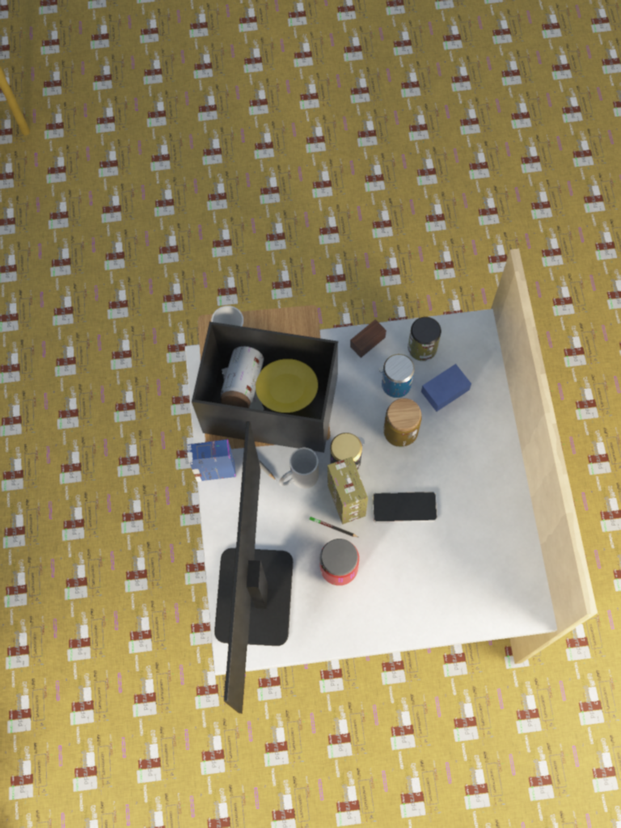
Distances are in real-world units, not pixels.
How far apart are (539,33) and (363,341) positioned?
1722mm

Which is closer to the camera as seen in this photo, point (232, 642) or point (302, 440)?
point (232, 642)

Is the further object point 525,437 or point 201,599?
point 201,599

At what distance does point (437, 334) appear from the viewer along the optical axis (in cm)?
250.9

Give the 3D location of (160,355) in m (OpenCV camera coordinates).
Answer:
(-0.470, -0.184, 3.283)

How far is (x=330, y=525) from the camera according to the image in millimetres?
2461

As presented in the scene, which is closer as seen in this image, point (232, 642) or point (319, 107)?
point (232, 642)

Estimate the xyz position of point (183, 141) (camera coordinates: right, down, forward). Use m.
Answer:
(-0.428, -0.923, 3.547)

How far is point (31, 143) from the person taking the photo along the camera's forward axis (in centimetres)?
355.6

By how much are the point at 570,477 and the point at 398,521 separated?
0.88 m

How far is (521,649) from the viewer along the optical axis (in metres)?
2.81

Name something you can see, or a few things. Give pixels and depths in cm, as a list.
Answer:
- plate (286, 386): 245.1 cm
- block (368, 338): 258.0 cm

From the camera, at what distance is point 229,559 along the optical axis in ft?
7.99

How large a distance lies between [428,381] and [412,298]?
0.84 m

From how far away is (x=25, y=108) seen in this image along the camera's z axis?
360.4cm

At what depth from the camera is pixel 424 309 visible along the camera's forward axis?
3.32 meters

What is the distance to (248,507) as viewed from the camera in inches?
83.79

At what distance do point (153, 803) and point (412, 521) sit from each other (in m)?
1.11
